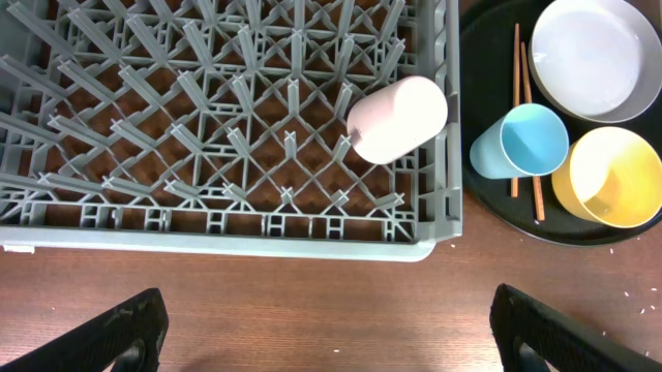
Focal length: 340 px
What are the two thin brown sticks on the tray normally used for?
Picking up food
The round black tray near column 485, row 72: offset from the fingertips, in the hand frame (millimetres)?
right 203 millimetres, then up 13 millimetres, then forward 394 millimetres
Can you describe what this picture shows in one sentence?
A grey dish rack with a pink cup in it sits on a brown wooden surface beside a round black tray holding a blue cup, a yellow cup, a white bowl and a pair of chopsticks, with dark gripper fingers at the bottom edge.
Along the approach direction, how far must the gripper still advance to reach the small pink cup near column 398, row 119 (millimetres)?
about 218 millimetres
Quick sanity check: is the dishwasher rack near column 208, row 124 closer than 650 millimetres to the end effector tips? Write 1 for yes and 0 for no.
1
does the gripper's pointing line pass within 40 millimetres of the small pink cup near column 398, row 119
Write 1 for yes and 0 for no.
0
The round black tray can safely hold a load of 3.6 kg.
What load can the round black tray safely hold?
The round black tray can safely hold 3.6 kg.
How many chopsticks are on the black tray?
Two
